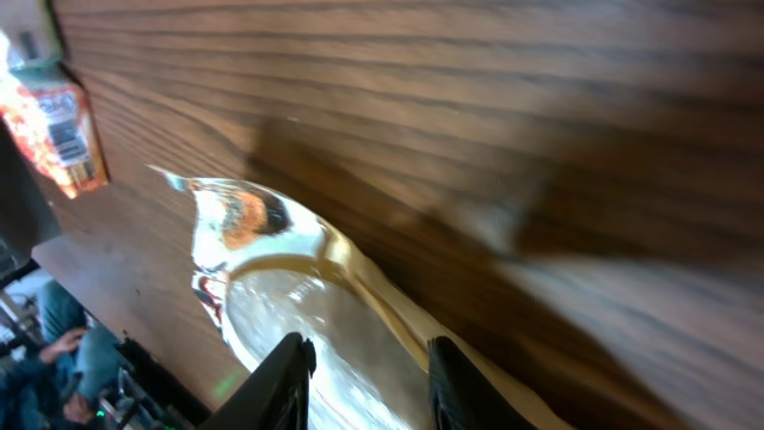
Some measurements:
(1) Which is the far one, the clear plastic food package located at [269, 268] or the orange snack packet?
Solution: the orange snack packet
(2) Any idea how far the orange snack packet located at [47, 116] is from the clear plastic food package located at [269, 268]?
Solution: 6.9in
